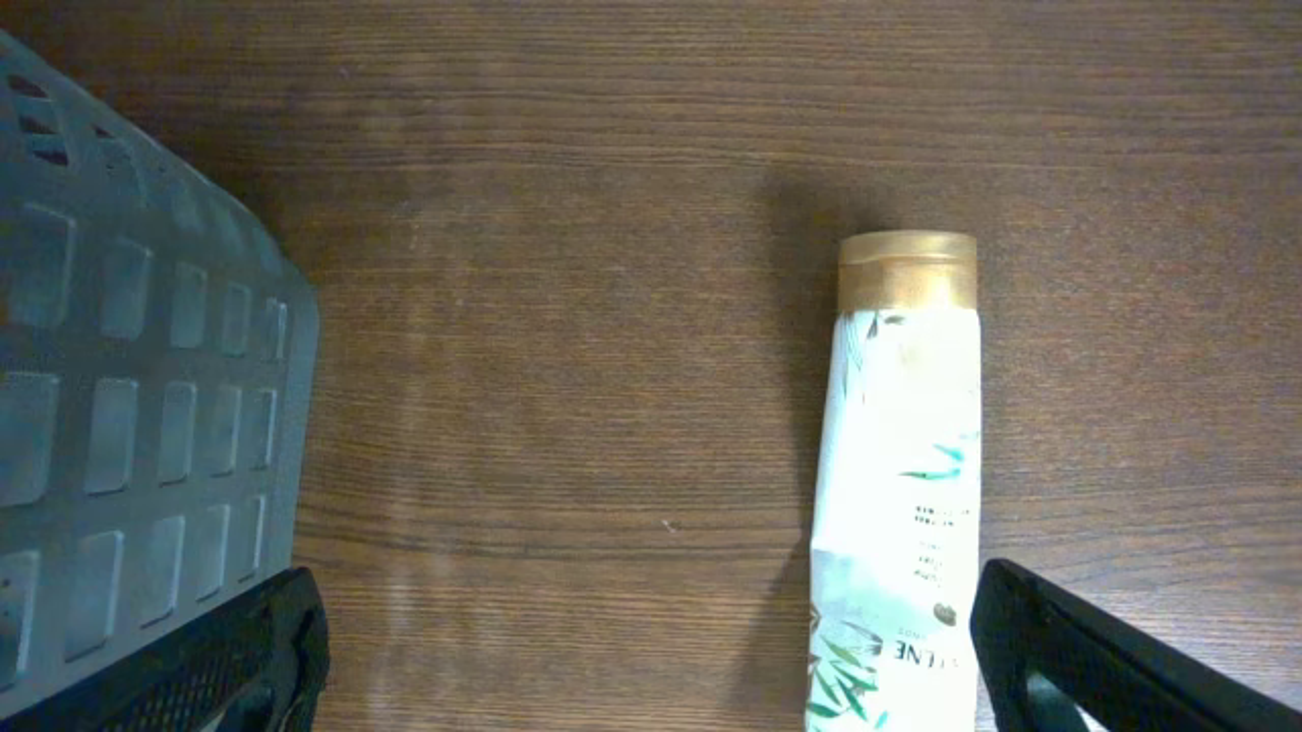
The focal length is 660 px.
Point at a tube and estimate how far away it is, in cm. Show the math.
Location: (898, 505)
Edge pixels: (819, 480), (980, 484)
Span in the image = sqrt((980 - 819)^2 + (484 - 480)^2) = 161 px
True span: about 5.5 cm
Distance from the camera = focal length * true span / span in the image = 660 * 5.5 / 161 = 22.5 cm
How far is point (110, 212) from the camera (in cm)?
15.0
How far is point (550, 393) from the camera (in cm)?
27.3
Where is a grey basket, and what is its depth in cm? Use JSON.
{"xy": [159, 303], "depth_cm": 16.9}
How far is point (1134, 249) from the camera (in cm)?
26.7
